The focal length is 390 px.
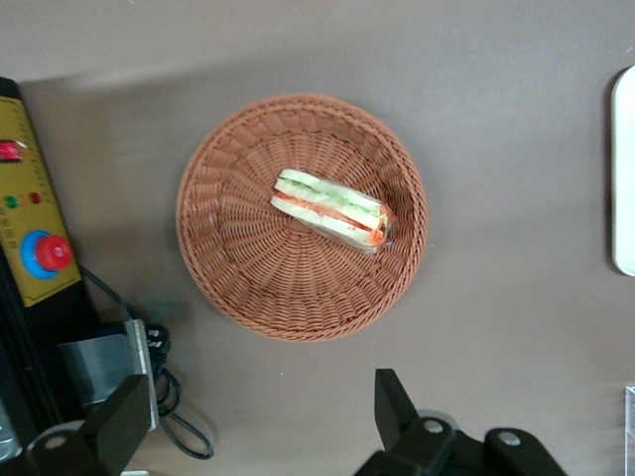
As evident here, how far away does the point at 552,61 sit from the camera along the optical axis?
0.453 metres

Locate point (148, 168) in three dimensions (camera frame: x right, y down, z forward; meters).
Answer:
(-0.219, -0.096, 0.489)

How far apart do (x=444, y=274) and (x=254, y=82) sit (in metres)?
0.346

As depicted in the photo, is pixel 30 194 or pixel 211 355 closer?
pixel 30 194

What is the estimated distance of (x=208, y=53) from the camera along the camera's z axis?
0.456m

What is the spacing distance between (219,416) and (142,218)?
314 mm

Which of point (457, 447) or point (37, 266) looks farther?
point (37, 266)

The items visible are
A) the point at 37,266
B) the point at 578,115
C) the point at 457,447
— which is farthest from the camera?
the point at 578,115

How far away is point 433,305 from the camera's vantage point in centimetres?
52.9

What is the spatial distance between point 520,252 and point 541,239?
3.1cm

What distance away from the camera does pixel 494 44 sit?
0.450 m

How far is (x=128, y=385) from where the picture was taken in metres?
0.130

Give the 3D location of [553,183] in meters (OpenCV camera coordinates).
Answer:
(0.297, -0.076, 0.488)

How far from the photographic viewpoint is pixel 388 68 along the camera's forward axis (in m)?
0.458

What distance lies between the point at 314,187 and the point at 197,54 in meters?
0.218

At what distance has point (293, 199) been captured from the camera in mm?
439

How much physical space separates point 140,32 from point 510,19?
1.422 feet

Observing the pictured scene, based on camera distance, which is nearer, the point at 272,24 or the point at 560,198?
the point at 272,24

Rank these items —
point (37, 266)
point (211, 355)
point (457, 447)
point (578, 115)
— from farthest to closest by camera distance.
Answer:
1. point (211, 355)
2. point (578, 115)
3. point (37, 266)
4. point (457, 447)

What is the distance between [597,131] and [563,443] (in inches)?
17.92

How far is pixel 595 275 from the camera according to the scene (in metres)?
0.516

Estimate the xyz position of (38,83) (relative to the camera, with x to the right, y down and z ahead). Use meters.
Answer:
(-0.344, -0.194, 0.467)

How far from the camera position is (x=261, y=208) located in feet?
1.582
